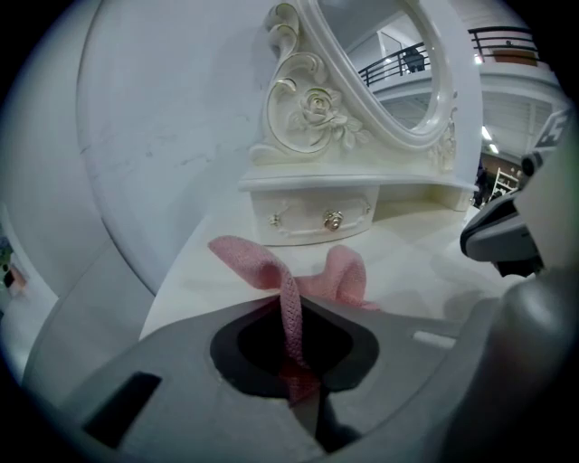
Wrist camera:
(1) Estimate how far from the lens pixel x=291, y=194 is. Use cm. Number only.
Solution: 14.1
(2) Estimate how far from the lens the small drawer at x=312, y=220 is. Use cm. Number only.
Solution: 16.1
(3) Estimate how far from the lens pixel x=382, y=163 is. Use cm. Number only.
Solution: 26.6
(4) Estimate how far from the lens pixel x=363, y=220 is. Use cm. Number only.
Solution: 18.8
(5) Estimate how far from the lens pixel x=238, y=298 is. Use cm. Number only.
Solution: 12.2
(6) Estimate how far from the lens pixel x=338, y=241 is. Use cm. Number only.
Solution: 18.8
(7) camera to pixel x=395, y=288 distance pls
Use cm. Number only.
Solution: 12.0
